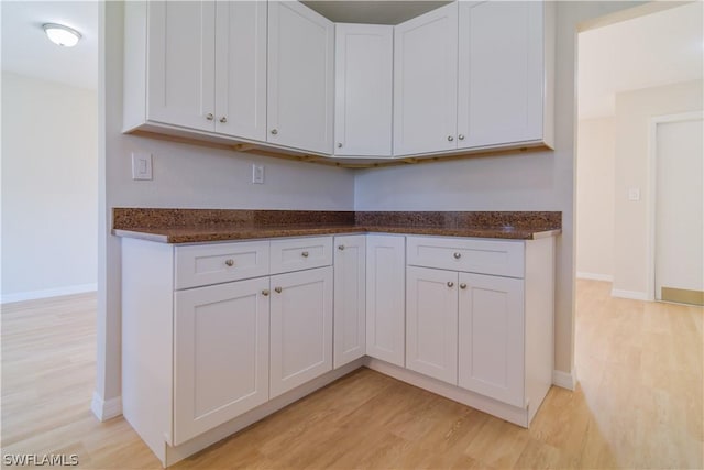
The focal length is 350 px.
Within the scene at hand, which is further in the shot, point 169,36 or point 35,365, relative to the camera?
point 35,365

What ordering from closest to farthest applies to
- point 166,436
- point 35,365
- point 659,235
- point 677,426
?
point 166,436
point 677,426
point 35,365
point 659,235

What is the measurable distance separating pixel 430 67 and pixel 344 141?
648 millimetres

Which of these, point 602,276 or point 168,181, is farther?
point 602,276

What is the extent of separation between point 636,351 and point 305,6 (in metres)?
3.08

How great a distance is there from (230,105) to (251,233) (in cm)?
68

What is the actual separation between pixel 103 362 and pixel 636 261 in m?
4.85

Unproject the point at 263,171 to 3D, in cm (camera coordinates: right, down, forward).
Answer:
(-54, -39, 212)

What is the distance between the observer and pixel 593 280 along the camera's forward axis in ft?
16.0

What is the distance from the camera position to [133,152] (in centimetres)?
161

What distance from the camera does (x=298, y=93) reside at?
194 cm

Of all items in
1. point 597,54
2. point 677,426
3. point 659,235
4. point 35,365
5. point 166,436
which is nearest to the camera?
point 166,436

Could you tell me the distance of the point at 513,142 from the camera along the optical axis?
5.77 feet

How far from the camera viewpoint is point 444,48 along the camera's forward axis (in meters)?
1.94

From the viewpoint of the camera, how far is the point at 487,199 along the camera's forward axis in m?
2.11

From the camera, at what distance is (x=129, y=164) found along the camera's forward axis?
5.26 feet

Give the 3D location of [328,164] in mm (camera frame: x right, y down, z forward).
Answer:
(-170, -507, 2500)

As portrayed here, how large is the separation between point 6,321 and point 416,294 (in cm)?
343

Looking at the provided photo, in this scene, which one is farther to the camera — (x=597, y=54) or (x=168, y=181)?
(x=597, y=54)

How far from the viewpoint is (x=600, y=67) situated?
3.24 metres

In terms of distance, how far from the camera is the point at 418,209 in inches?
94.2

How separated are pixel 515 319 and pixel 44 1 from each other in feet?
11.5

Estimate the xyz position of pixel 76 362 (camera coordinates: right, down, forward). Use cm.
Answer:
(-171, 79, 215)
